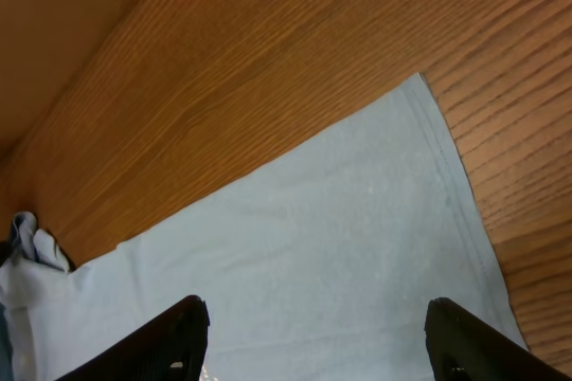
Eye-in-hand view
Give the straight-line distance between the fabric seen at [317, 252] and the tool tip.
It measures 17 cm.
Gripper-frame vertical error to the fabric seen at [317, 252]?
Move the gripper 8 cm down.
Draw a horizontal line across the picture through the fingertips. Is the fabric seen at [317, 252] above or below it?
The fabric seen at [317, 252] appears above the fingertips in the picture.
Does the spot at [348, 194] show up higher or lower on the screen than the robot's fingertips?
In the shot, the spot at [348, 194] appears higher than the robot's fingertips.
